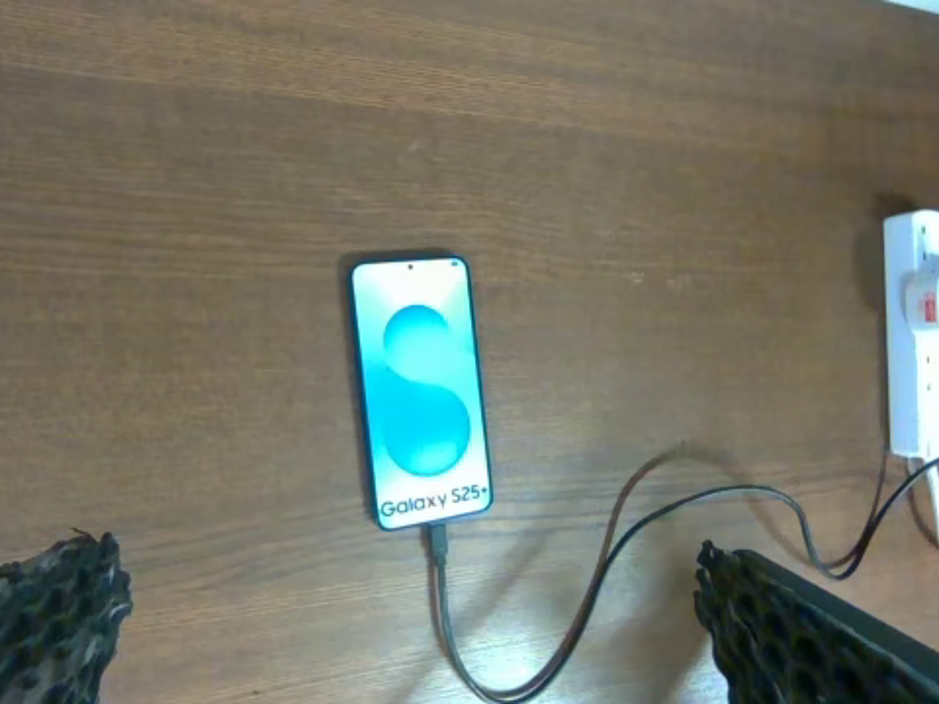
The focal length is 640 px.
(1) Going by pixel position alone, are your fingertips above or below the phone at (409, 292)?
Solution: below
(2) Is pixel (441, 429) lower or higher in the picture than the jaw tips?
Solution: higher
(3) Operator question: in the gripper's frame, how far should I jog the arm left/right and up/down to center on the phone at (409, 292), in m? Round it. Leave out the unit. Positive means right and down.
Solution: [-0.01, 0.06]
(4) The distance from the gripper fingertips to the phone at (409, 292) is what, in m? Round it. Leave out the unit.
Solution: 0.29
